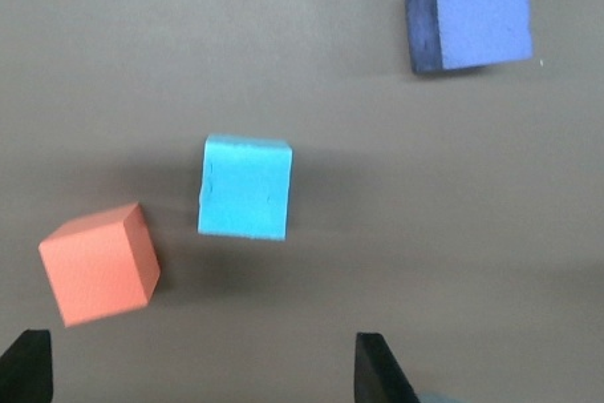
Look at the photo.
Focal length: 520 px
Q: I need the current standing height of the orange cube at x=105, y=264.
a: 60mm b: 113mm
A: a: 60mm
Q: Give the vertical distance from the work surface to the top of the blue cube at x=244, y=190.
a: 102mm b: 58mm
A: b: 58mm
